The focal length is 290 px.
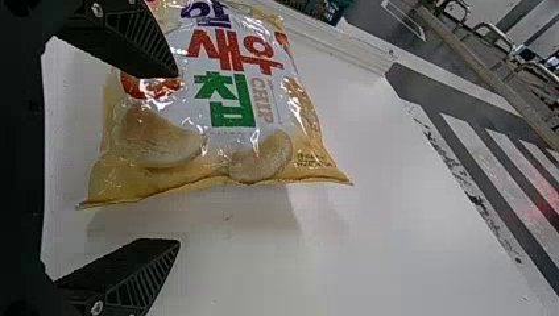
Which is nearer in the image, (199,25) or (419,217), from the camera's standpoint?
(199,25)

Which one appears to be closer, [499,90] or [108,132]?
[108,132]

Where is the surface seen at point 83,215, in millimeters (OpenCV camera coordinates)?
(-123, 36, 175)

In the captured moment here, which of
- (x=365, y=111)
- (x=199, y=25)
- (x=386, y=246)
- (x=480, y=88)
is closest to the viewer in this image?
(x=199, y=25)

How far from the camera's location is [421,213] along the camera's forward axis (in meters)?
0.347

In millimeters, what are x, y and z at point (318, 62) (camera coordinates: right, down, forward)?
(57, -158, 478)

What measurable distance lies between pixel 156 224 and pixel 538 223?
331.5 cm

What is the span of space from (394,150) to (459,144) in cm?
282.2

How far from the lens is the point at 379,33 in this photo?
3.945 m

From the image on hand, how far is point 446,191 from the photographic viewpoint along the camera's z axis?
41.1cm

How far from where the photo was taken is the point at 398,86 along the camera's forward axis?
9.772 ft

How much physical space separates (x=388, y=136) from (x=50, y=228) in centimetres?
40.6

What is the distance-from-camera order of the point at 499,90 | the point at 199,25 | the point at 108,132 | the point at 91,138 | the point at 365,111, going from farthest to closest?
the point at 499,90 > the point at 365,111 > the point at 199,25 > the point at 91,138 > the point at 108,132

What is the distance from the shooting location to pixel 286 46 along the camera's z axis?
0.927 feet

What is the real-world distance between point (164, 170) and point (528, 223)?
3.093m

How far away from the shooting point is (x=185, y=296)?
17.3cm

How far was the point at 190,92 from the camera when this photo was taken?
200 millimetres

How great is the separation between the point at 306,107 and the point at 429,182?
0.842 ft

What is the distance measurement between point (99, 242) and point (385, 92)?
0.508 meters

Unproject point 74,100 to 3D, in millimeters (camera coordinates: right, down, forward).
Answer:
(-163, -44, 220)

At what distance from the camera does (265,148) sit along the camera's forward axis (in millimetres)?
202

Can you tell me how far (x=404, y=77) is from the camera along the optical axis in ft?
10.689
